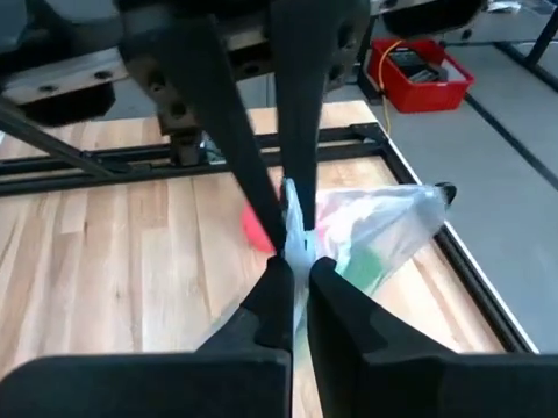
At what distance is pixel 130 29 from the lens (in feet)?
0.329

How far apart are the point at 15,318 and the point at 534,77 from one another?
135.69 inches

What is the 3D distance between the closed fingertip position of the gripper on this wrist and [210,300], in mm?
412

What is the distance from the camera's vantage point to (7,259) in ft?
1.669

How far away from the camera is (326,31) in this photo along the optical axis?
10.5cm

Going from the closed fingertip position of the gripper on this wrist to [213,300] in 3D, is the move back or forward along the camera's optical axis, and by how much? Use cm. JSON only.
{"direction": "forward", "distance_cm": 38.7}

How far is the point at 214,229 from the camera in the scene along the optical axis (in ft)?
1.895

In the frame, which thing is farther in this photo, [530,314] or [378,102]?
[378,102]

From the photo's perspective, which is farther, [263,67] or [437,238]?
[437,238]

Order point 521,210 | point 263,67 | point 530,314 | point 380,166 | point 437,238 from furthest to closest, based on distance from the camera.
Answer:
point 521,210
point 530,314
point 380,166
point 437,238
point 263,67

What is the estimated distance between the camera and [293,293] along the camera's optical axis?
8.4 centimetres

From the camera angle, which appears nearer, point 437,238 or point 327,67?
point 327,67

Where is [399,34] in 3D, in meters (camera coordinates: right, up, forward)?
(0.047, 0.069, 0.150)

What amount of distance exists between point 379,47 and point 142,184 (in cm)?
227.8

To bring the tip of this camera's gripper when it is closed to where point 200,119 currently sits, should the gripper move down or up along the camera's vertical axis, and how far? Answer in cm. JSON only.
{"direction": "up", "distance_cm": 4.5}

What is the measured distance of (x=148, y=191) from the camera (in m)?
0.619

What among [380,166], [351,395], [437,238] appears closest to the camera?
[351,395]

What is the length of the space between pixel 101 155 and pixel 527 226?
186.6 cm

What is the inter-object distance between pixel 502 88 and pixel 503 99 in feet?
0.503

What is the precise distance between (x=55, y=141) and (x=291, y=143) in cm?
55.9

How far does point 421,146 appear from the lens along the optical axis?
2.131 m

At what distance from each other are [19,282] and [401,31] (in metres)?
0.547

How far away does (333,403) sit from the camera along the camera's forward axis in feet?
0.240

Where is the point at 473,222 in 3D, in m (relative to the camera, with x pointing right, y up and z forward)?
(0.903, -0.062, 1.773)

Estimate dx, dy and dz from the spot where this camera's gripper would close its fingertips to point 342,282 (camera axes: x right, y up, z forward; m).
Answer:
(0.008, 0.002, -0.020)

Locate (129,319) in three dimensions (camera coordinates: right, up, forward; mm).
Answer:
(-189, -141, 467)

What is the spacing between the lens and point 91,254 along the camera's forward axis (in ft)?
1.724
